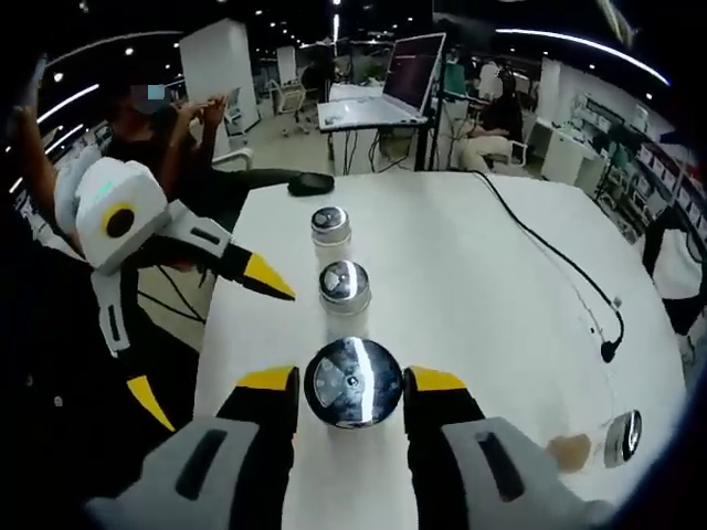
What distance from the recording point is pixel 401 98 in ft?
1.773

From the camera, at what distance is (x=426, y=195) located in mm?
454

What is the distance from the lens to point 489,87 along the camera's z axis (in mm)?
1483

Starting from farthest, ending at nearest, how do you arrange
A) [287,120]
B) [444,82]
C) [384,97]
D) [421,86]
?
1. [287,120]
2. [444,82]
3. [384,97]
4. [421,86]

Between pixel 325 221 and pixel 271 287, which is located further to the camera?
pixel 325 221

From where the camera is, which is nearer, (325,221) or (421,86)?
(325,221)

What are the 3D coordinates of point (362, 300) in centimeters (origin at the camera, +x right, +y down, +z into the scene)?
(1.1, 3.2, 20.1)

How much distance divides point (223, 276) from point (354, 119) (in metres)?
0.502

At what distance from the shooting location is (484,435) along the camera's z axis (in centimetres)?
4.5

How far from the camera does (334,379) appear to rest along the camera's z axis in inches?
4.53

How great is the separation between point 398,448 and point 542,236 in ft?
1.547

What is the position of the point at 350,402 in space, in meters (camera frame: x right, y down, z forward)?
(0.001, 0.072, 0.107)

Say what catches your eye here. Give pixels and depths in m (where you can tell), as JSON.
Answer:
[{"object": "mouse", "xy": [312, 182], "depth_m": 0.463}, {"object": "shiny perforated metal lid", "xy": [354, 383], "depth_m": 0.114}, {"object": "laptop", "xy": [380, 105], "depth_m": 0.601}, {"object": "small round lid", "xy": [621, 437]}]

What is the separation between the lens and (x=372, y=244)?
1.185ft

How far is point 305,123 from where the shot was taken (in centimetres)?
352.0

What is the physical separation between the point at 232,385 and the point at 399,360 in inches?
7.60

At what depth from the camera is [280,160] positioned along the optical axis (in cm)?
253.4

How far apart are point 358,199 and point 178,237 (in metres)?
0.356
